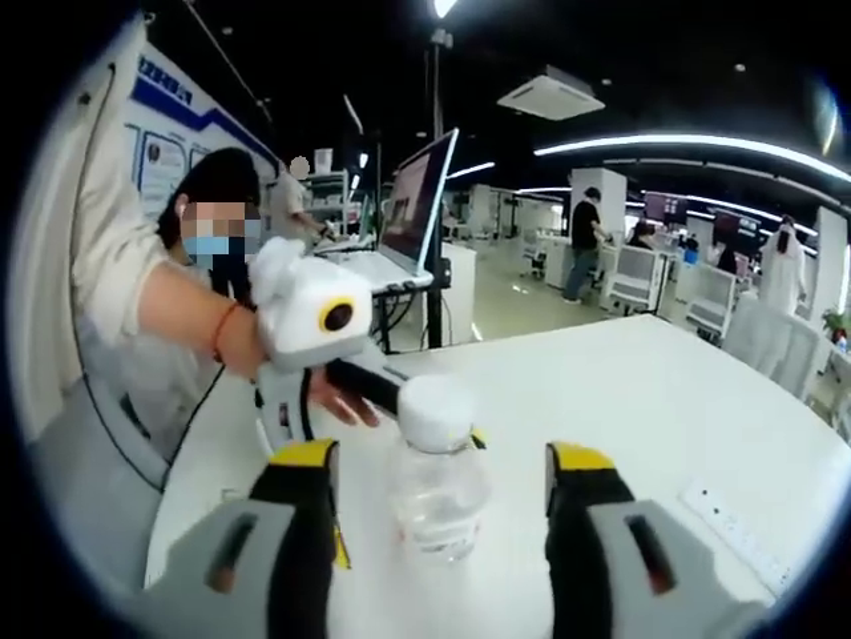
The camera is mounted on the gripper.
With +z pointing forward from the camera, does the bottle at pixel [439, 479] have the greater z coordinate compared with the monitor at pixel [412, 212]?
No

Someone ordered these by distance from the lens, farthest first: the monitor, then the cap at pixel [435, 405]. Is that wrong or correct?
Correct

